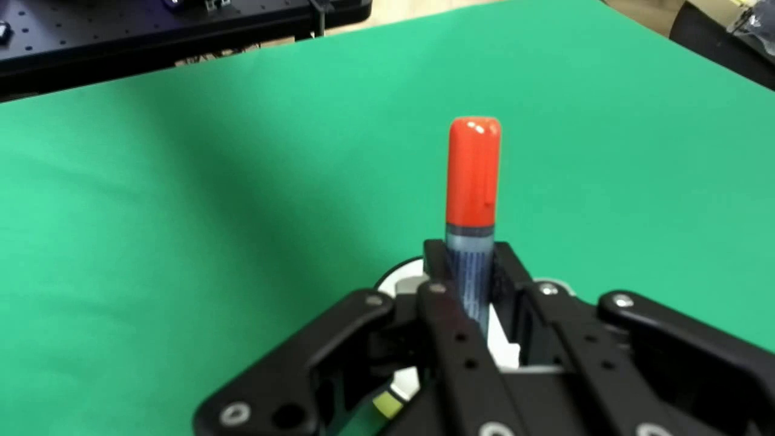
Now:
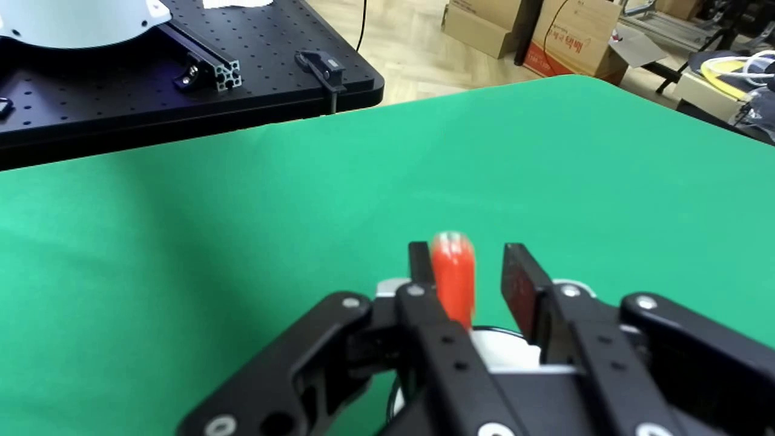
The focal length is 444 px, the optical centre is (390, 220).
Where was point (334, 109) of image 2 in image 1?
[323, 29]
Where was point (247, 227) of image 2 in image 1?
[248, 156]
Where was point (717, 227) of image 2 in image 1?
[667, 160]
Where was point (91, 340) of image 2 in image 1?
[127, 257]
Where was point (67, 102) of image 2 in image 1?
[62, 23]
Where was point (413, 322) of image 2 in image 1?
on the gripper
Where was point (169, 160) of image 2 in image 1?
[168, 87]
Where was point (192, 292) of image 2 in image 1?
[205, 216]
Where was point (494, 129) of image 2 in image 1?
[479, 55]
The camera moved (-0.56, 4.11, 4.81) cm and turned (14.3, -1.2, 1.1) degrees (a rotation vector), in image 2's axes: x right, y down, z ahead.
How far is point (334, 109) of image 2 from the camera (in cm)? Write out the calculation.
Same point in image 1: (323, 29)
Lens distortion: small
Without the rotation = (323, 29) rotated by (-14.3, 1.2, -1.1) degrees = (334, 151)
Shift in y = 151 - 109 = 42 px
Pixels from centre = 151 - 220 = -69 px
Depth = (focal length * move down - pixels from centre * move ahead) / shift = (444 * 4.11 - (-69) * 4.81) / 42 = (1824.84 - (-331.89)) / 42 = 2156.73 / 42 = 51.4 cm
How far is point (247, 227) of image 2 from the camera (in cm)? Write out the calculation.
Same point in image 1: (248, 156)
Lens distortion: small
Without the rotation = (248, 156) rotated by (-14.3, 1.2, -1.1) degrees = (259, 270)
Shift in y = 270 - 227 = 43 px
Pixels from centre = 270 - 220 = 50 px
Depth = (focal length * move down - pixels from centre * move ahead) / shift = (444 * 4.11 - 50 * 4.81) / 43 = (1824.84 - 240.5) / 43 = 1584.34 / 43 = 36.8 cm
